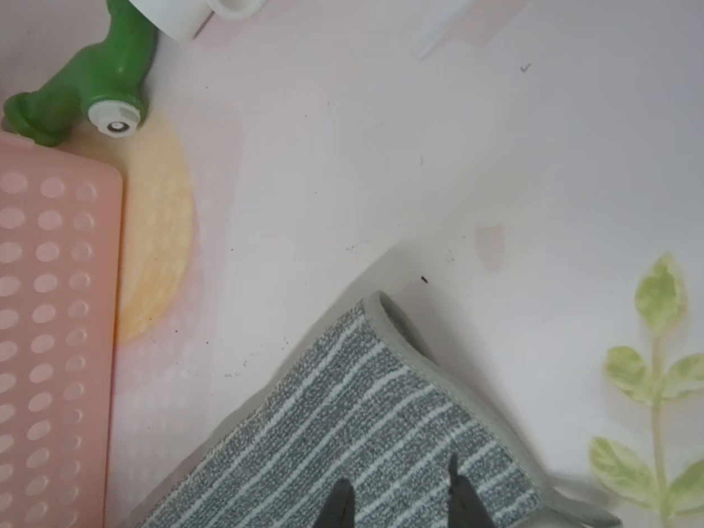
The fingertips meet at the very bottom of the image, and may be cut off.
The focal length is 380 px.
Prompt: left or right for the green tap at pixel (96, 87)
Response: Left, as far as I can tell.

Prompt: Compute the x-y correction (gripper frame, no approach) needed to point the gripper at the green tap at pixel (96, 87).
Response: The gripper should go 15.6 cm to the left and 8.8 cm up.

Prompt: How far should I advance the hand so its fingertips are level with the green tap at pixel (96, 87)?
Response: About 15.1 cm along the axis.

